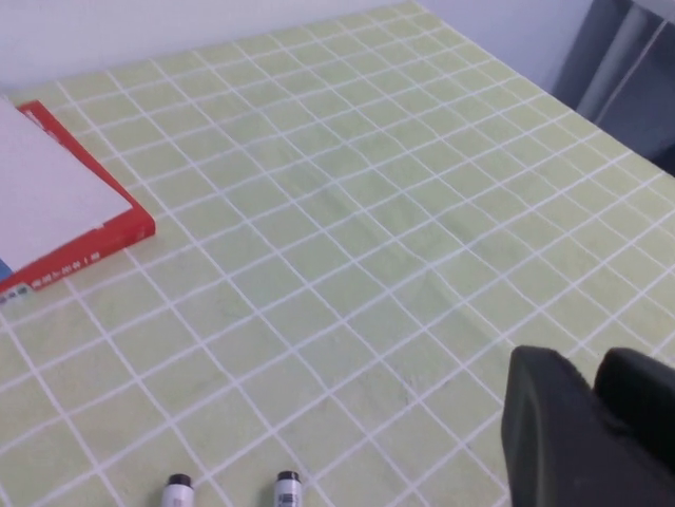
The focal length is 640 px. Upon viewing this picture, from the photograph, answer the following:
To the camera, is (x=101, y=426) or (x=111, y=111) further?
(x=111, y=111)

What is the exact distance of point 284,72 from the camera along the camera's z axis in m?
0.68

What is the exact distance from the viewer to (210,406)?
40.9 centimetres

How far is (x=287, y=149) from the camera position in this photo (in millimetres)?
596

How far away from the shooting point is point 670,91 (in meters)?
1.20

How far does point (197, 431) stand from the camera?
0.40 meters

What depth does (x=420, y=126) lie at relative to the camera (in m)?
0.66

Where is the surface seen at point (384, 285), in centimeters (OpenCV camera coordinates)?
(4.2, 1.8, 50.1)

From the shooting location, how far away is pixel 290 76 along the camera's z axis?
682 mm

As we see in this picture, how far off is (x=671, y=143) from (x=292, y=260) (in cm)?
105.4

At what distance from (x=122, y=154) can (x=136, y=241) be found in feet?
0.35

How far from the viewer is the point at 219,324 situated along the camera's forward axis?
45.1cm

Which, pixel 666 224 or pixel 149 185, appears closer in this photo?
pixel 149 185

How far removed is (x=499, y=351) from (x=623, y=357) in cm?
38.1

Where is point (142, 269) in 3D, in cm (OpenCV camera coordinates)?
(-13.8, 0.6, 47.2)

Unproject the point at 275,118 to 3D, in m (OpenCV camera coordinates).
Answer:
(-0.054, -0.140, 0.625)

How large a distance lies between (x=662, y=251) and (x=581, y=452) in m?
0.58

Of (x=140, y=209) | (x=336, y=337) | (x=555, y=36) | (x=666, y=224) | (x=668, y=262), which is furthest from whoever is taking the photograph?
(x=555, y=36)

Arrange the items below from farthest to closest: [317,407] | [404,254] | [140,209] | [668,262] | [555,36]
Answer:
[555,36] → [668,262] → [404,254] → [140,209] → [317,407]

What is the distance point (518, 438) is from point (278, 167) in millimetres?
493

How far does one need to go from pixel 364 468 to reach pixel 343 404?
0.04 m

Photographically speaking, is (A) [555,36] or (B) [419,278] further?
(A) [555,36]

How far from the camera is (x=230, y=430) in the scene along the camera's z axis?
400mm
